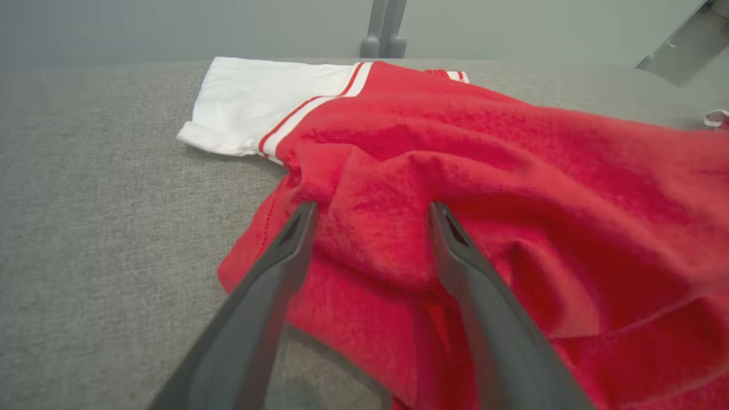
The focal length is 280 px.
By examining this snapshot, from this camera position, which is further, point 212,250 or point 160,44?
point 160,44

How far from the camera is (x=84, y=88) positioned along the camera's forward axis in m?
0.178

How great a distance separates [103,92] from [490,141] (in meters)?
0.238

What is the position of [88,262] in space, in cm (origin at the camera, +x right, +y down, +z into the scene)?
(-11.6, 2.8, 11.2)

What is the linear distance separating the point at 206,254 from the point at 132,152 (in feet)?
0.260

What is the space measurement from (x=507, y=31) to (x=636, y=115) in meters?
0.471

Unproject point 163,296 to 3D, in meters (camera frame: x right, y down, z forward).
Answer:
(-0.081, 0.041, 0.110)

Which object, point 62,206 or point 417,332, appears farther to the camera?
point 62,206

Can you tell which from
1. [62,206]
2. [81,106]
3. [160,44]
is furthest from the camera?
[160,44]

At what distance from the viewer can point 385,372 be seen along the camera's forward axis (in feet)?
0.323

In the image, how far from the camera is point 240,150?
0.153 m

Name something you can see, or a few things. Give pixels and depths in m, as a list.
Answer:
- red cloth [512, 171]: 0.105 m

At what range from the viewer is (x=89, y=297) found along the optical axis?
10.4cm

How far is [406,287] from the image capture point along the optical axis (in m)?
0.103

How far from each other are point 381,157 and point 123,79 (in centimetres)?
20.2

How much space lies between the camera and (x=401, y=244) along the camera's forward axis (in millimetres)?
104

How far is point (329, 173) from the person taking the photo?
0.114 meters

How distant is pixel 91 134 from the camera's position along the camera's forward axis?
0.152m
